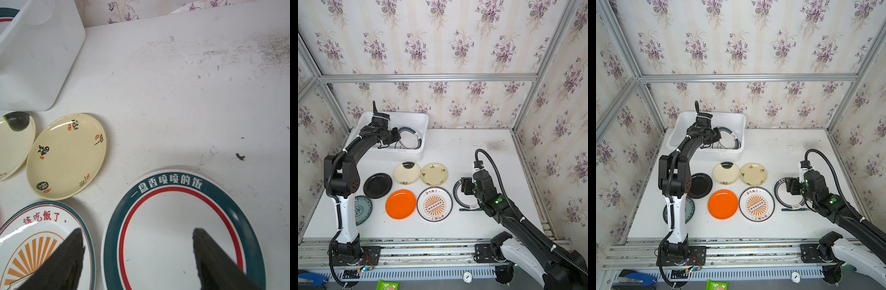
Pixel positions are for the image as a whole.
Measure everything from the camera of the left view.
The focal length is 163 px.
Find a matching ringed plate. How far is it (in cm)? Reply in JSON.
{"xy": [177, 213], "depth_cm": 21.5}
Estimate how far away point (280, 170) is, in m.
0.213
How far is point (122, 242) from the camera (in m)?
0.212
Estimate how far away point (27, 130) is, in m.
0.343
